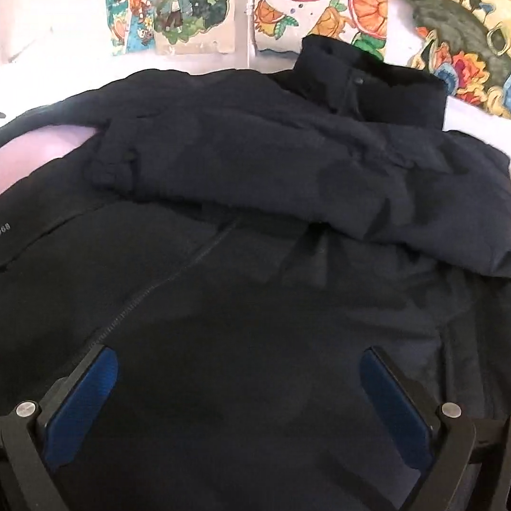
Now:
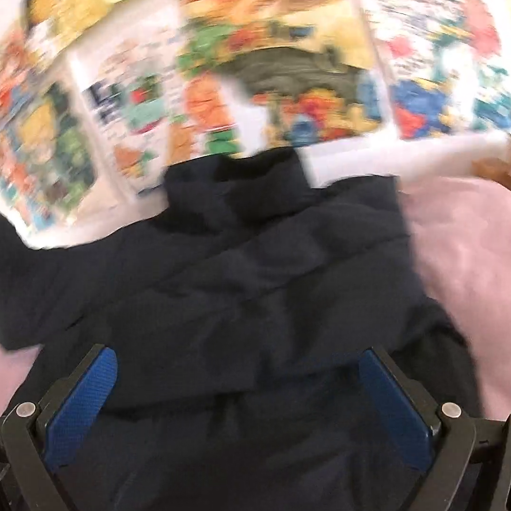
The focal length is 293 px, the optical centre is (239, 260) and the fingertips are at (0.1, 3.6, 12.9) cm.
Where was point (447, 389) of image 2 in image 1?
out of view
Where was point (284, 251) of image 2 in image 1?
[410, 144]
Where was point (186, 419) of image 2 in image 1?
[263, 239]
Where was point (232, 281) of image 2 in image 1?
[355, 138]
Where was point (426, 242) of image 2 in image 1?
out of view
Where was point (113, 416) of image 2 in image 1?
[170, 208]
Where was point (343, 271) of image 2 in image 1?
[464, 187]
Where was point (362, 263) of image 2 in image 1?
[481, 191]
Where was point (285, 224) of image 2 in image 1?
[413, 129]
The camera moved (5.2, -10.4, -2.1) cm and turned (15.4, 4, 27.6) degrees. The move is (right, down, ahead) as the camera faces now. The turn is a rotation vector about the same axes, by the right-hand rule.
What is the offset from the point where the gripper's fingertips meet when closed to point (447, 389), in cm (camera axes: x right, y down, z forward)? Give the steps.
Match in image 1: out of view, so can't triangulate
Estimated depth ≈ 15.1 cm
Right of the camera ≈ 14.6 cm
Down from the camera ≈ 9.0 cm
Offset = (right, down, depth) - fingertips = (14.6, 9.0, 15.1) - (0.1, 3.6, 12.9) = (14.5, 5.4, 2.2) cm
Between the fingers? no
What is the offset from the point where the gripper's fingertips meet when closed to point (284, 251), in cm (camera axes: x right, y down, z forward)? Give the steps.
Match in image 1: (410, 144)
Lens distortion: too large to triangulate
Estimated depth ≈ 30.2 cm
Right of the camera = (x - centre x) · depth / focal length = (284 - 239) · 30.2 / 293 = 4.6 cm
Down from the camera = (y - centre y) · depth / focal length = (251 - 260) · 30.2 / 293 = -0.9 cm
Offset = (right, down, depth) - fingertips = (4.6, -0.9, 30.2) - (0.1, 3.6, 12.9) = (4.5, -4.5, 17.3) cm
Between the fingers? no
